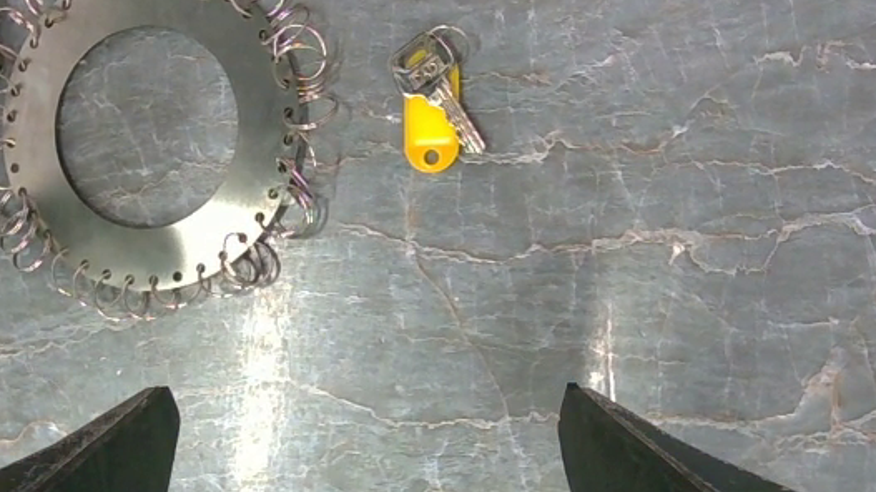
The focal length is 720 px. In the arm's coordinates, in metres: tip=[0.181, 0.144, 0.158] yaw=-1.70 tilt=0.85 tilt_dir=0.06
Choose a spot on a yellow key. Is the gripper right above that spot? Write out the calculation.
Yellow key: at (429, 135)
Going straight down, the gripper lands at: (446, 345)
Offset right in the picture ≈ -0.005 m
Offset up in the picture ≈ 0.085 m
Picture right, in the arm's axes = (cos(yaw), sin(yaw)) = (cos(-1.70), sin(-1.70)) = (-0.129, -0.992)
Picture up, in the arm's axes = (-sin(yaw), cos(yaw)) = (0.992, -0.129)
Move = offset right × picture right + offset up × picture up = -0.005 × (-0.129, -0.992) + 0.085 × (0.992, -0.129) = (0.085, -0.006) m
Goal = tip + move = (0.181, 0.144) + (0.085, -0.006) = (0.266, 0.138) m
Distance to move = √(0.085² + (-0.006)²) = 0.085 m
Lined up (within 0.02 m)? 0.085 ≥ 0.02, so no
